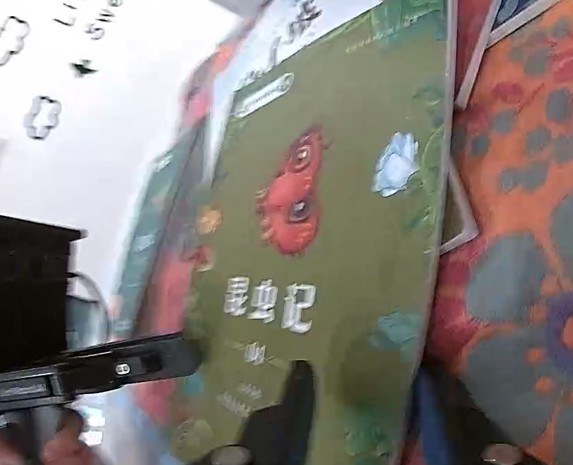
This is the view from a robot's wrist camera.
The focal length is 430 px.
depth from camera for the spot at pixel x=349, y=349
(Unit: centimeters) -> 13.6 centimetres.
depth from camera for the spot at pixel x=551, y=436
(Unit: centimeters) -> 7.9 centimetres.
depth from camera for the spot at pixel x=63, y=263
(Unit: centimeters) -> 26.7 centimetres.
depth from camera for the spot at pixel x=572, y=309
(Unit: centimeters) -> 8.6 centimetres.
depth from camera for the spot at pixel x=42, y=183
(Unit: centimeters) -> 147.2 centimetres.
